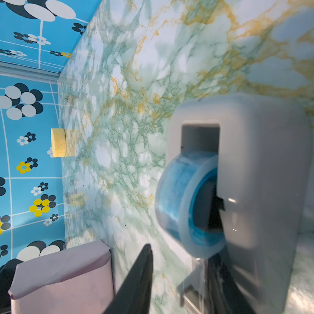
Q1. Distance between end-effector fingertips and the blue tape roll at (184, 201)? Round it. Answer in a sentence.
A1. Distance from the claw tips to the blue tape roll at (184, 201) is estimated at 4 cm.

